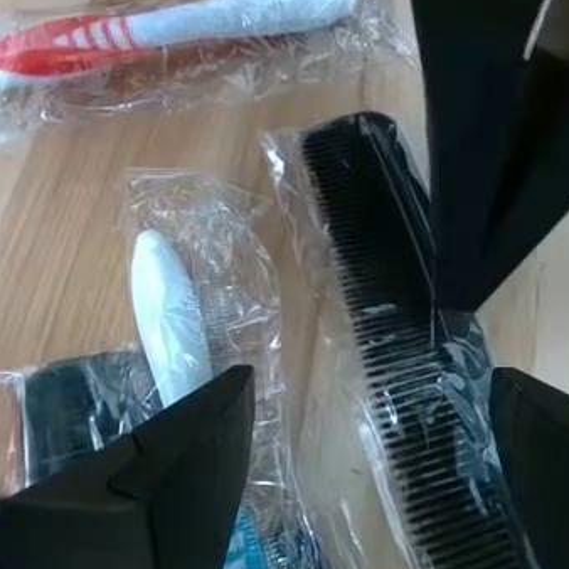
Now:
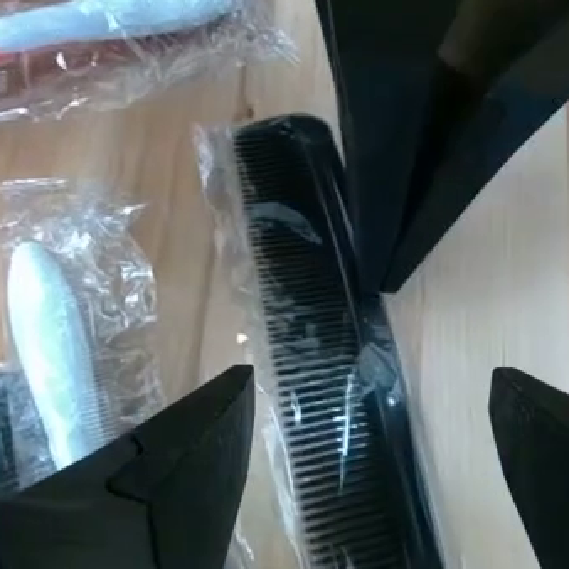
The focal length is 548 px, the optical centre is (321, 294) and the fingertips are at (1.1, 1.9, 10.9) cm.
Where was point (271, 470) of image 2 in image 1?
[373, 471]
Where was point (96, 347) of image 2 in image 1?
[214, 335]
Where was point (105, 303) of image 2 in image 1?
[223, 293]
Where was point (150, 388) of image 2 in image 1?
[274, 380]
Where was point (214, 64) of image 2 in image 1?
[337, 64]
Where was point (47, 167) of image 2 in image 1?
[176, 157]
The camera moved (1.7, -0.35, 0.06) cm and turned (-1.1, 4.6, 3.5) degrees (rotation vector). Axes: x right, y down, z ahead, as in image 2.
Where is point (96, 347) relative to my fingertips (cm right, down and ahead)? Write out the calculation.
In image 1: (214, 335)
Lens distortion: small
With the camera's turn undone = (214, 335) rotated by (1.1, -4.6, -3.5) degrees = (170, 333)
Shift in x = 170 - 96 = 74 px
Pixels from centre = 170 - 321 = -151 px
Depth = (focal length · move right - pixels from centre · move ahead) / shift = (548 · 1.7 - (-151) · 0.06) / 74 = (931.6 - (-9.06)) / 74 = 940.66 / 74 = 12.7 cm
Right of the camera = (x - centre x) · depth / focal length = (96 - 321) · 12.7 / 548 = -5.2 cm
Down from the camera = (y - centre y) · depth / focal length = (347 - 294) · 12.7 / 548 = 1.2 cm
Offset = (right, down, depth) - fingertips = (-5.2, 1.2, 12.7) - (1.1, 1.9, 10.9) = (-6.3, -0.7, 1.8) cm
If I closed now, would that point be between the fingertips? no
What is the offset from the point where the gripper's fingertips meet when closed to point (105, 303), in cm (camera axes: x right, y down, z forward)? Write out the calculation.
In image 1: (223, 293)
Lens distortion: small
With the camera's turn undone = (223, 293) rotated by (1.1, -4.6, -3.5) degrees = (177, 290)
Shift in x = 177 - 105 = 72 px
Pixels from centre = 177 - 321 = -144 px
Depth = (focal length · move right - pixels from centre · move ahead) / shift = (548 · 1.7 - (-144) · 0.06) / 72 = (931.6 - (-8.64)) / 72 = 940.24 / 72 = 13.1 cm
Right of the camera = (x - centre x) · depth / focal length = (105 - 321) · 13.1 / 548 = -5.2 cm
Down from the camera = (y - centre y) · depth / focal length = (303 - 294) · 13.1 / 548 = 0.2 cm
Offset = (right, down, depth) - fingertips = (-5.2, 0.2, 13.1) - (1.1, 1.9, 10.9) = (-6.3, -1.7, 2.2) cm
If I closed now, would that point be between the fingertips? no
